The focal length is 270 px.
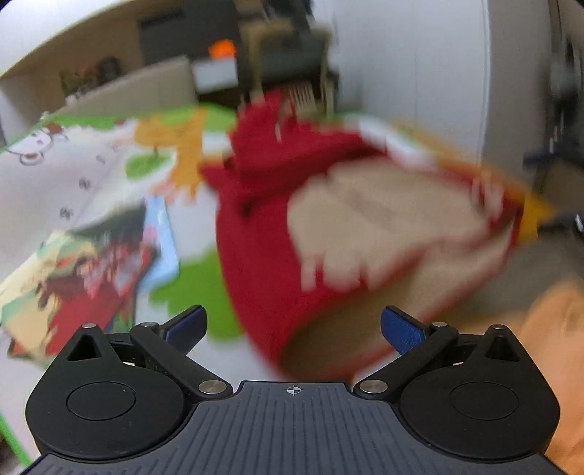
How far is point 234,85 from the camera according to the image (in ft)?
4.690

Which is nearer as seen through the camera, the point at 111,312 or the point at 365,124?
the point at 111,312

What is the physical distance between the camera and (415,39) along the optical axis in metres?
0.821

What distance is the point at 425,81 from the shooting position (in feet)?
2.949

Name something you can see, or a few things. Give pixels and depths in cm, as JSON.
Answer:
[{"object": "cartoon-printed play mat", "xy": [91, 175], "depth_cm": 51.2}, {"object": "chair", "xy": [292, 62], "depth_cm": 116.6}, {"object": "picture book", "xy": [84, 270], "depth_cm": 29.7}, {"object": "white wall", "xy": [420, 73], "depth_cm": 90.7}]

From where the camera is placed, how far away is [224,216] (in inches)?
12.67

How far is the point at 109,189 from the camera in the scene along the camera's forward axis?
0.525 meters

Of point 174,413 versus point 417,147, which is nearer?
point 174,413

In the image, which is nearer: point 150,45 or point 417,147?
point 417,147

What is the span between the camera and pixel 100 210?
44.9 cm

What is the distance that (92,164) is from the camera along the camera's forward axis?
530 mm

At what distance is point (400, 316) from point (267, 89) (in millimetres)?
1341

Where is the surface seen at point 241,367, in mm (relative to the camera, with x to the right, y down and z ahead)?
(-42, 99, 202)

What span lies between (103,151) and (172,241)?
50.0 cm

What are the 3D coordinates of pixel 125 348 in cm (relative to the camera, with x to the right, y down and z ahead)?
(-5.9, 3.7, 7.9)

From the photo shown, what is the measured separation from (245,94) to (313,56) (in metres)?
0.438

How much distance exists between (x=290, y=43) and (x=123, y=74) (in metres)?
1.313

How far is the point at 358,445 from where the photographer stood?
4.2 cm
